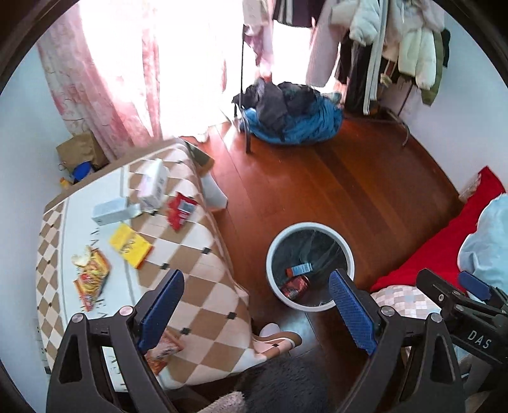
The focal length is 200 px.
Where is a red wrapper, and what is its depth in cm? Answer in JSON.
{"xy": [181, 209], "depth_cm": 33.7}
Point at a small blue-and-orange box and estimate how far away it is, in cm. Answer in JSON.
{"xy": [300, 270], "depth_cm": 68.6}
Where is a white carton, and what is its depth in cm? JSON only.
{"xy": [153, 185], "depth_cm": 34.7}
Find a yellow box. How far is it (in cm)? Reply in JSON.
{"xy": [130, 244], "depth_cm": 31.8}
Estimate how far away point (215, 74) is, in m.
0.866
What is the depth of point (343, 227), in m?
0.859
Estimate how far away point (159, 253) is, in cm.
32.7
